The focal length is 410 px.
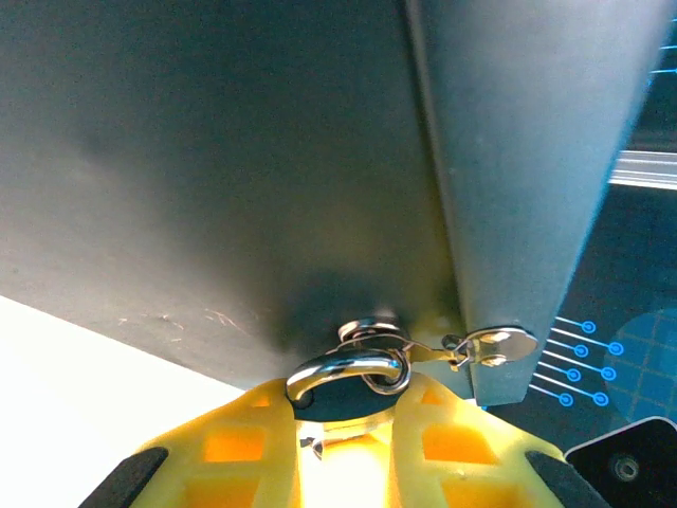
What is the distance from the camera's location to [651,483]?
131 millimetres

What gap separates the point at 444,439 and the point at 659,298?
0.66m

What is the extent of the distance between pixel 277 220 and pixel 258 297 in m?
0.03

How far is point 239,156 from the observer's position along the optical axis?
0.169 ft

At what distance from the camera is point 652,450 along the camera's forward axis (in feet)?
0.44

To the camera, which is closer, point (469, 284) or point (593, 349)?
point (469, 284)

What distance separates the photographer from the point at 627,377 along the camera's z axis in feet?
1.83

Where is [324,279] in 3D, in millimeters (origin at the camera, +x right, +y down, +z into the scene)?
(-3, 5, 74)

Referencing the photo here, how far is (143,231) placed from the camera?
0.07 m

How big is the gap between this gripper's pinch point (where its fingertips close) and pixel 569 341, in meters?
0.63

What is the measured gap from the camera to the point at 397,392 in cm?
8.1

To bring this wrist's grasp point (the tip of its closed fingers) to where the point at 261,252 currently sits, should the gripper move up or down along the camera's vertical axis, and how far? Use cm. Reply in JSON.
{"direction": "up", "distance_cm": 3.4}

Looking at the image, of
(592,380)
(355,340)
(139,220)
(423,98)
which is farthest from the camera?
(592,380)

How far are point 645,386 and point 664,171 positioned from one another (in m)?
0.31

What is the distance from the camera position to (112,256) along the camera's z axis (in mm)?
75

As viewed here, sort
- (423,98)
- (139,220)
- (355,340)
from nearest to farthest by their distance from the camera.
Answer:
1. (423,98)
2. (139,220)
3. (355,340)

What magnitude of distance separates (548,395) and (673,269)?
24.7 centimetres

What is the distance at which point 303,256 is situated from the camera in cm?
6.8

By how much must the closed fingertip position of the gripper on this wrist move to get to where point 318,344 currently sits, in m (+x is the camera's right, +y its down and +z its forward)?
(-0.006, -0.013, 0.004)

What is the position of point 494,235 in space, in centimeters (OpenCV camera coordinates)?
(2.3, -0.3, 6.0)

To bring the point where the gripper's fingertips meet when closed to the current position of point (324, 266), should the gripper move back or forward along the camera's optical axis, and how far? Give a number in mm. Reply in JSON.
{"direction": "back", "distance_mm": 23}

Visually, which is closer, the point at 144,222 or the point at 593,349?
the point at 144,222

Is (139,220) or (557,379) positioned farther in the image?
(557,379)

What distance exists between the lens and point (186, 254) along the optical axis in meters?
0.07

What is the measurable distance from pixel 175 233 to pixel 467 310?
5.4cm

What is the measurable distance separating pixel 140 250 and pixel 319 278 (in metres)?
0.03

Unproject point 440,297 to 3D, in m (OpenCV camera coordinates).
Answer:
(0.019, 0.008, 0.075)
